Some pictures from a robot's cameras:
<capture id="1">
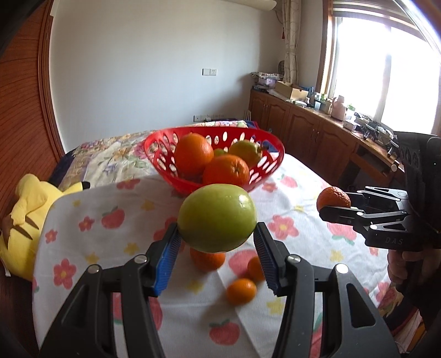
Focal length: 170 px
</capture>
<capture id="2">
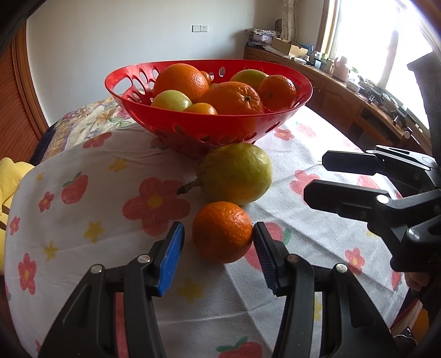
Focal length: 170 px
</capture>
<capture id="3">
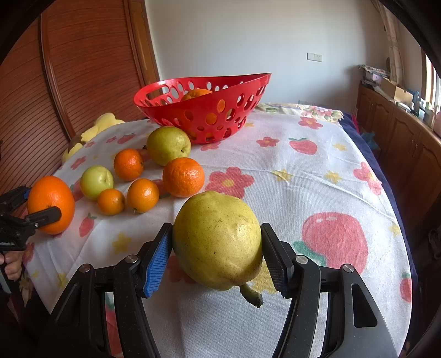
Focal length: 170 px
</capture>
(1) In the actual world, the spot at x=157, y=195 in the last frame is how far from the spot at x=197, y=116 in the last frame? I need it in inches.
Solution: 4.3
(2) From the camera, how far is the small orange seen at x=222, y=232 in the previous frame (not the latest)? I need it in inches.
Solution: 4.0
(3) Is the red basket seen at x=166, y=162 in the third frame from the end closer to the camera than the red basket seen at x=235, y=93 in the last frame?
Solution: No
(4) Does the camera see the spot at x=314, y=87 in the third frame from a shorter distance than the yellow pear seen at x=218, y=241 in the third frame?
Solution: No
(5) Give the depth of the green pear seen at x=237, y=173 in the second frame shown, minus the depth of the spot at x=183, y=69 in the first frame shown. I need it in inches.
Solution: -56.2
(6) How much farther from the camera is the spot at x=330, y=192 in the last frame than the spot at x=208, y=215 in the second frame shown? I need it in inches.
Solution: 2.1
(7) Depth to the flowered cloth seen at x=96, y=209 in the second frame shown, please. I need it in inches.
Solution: 5.7
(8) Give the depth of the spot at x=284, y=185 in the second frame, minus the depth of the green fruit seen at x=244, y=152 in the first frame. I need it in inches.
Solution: -4.6
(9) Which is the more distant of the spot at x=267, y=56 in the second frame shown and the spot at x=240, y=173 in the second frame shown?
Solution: spot at x=267, y=56 in the second frame shown
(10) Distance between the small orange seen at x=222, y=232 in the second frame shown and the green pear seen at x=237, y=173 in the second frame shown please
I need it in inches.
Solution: 1.8
